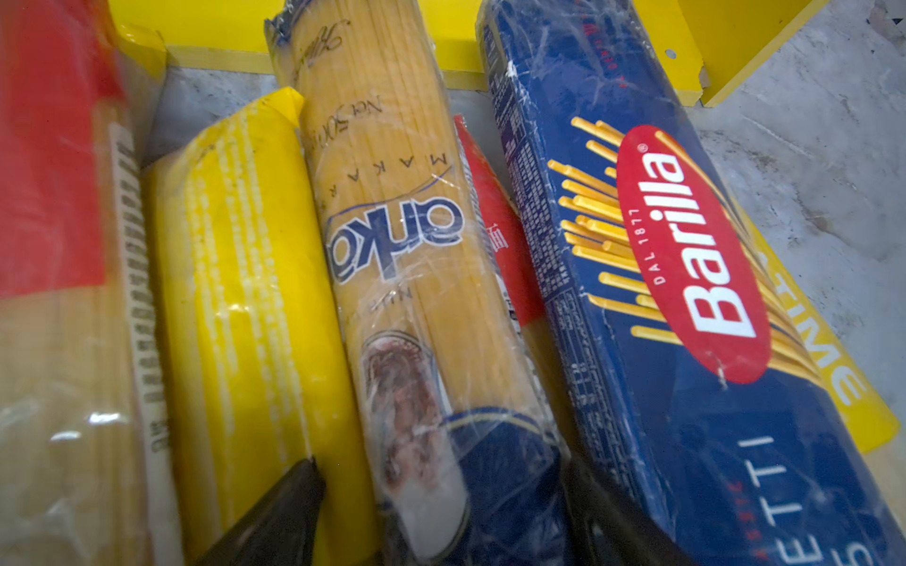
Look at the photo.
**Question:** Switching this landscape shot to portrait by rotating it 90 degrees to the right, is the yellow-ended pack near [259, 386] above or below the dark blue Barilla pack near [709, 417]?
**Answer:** Above

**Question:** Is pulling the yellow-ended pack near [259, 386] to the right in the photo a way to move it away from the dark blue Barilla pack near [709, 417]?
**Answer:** No

